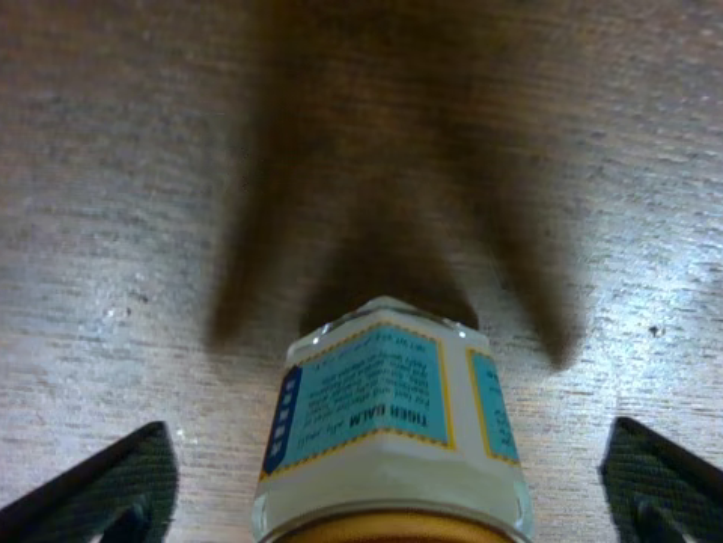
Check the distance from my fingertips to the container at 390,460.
About 3.6 centimeters from the container at 390,460.
